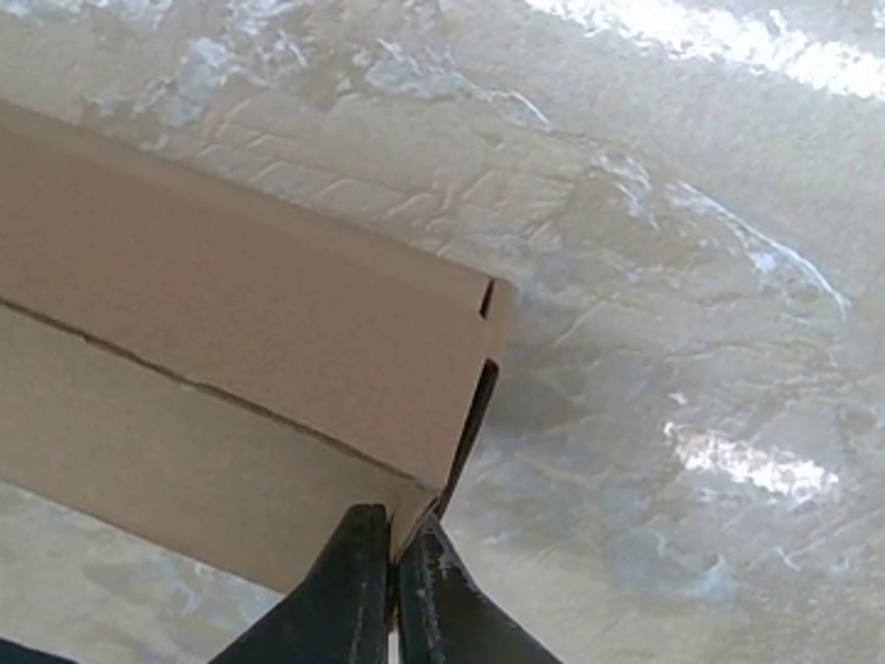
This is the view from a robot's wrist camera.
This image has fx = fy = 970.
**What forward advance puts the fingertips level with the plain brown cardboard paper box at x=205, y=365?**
Looks like 1.3 cm.

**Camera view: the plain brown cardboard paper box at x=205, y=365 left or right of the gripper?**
My answer: left.

